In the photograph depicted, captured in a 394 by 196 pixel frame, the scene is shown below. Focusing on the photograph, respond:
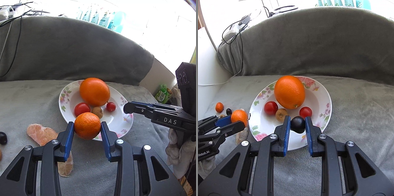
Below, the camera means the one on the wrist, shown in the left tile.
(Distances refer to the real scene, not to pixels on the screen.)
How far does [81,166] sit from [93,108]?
125 mm

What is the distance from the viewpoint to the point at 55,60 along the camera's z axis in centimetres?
23.9

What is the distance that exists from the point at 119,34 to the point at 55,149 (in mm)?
345

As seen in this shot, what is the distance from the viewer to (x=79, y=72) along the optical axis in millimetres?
309

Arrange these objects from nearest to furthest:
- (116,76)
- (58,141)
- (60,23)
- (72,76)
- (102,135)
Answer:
(58,141)
(102,135)
(60,23)
(72,76)
(116,76)

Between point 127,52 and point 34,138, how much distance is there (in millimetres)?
385

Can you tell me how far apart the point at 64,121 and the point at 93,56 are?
0.719 ft

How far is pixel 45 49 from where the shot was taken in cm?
20.2

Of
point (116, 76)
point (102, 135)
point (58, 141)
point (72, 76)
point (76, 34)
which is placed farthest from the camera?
point (116, 76)

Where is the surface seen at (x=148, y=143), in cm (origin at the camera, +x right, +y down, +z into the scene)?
(14.2, 12.1, 20.3)

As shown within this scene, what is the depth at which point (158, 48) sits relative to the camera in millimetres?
1327

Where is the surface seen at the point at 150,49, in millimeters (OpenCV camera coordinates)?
(973, -869, 1301)

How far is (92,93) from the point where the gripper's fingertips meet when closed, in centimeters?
8.3

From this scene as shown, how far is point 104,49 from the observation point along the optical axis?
28.0 cm

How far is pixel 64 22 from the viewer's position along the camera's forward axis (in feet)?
0.561

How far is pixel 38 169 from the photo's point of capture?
9.0 cm

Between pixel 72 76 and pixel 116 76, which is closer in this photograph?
pixel 72 76

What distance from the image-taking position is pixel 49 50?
210 mm

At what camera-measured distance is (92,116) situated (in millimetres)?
116

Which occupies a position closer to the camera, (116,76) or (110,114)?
(110,114)

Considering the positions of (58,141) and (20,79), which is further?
(20,79)

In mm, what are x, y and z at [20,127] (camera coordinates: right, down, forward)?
(-145, 56, 124)

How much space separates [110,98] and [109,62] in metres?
0.145

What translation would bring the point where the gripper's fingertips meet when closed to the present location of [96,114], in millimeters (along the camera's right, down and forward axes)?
(12, -4, 68)

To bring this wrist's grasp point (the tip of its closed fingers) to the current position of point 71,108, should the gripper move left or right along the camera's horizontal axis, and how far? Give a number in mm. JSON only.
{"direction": "left", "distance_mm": 41}

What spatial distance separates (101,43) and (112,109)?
204 mm

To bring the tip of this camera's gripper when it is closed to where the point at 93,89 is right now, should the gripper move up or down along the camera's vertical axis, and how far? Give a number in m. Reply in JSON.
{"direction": "up", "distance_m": 0.057}
